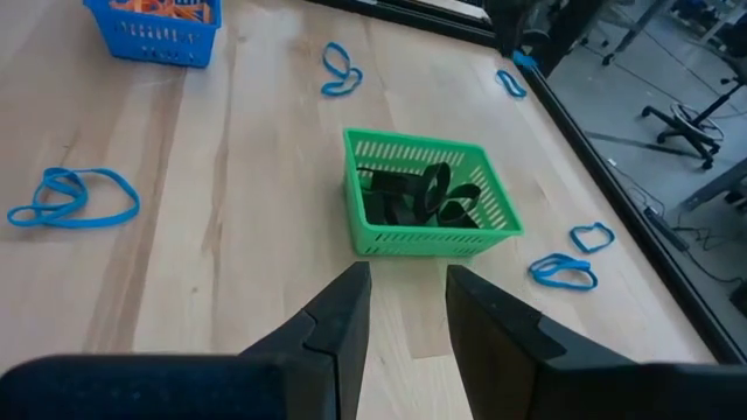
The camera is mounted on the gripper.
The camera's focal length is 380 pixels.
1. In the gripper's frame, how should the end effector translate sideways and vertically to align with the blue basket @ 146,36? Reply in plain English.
Shift 23.6 centimetres left and 8.8 centimetres up.
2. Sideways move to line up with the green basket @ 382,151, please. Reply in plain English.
Should be 0.5 centimetres left.
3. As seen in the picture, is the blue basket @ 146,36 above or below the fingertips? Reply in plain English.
The blue basket @ 146,36 appears above the fingertips in the picture.
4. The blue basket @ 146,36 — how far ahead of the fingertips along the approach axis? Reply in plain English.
Close to 30.6 centimetres.
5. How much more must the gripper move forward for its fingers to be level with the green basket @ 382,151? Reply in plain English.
26.5 centimetres more.
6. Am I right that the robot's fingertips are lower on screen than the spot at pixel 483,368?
No.
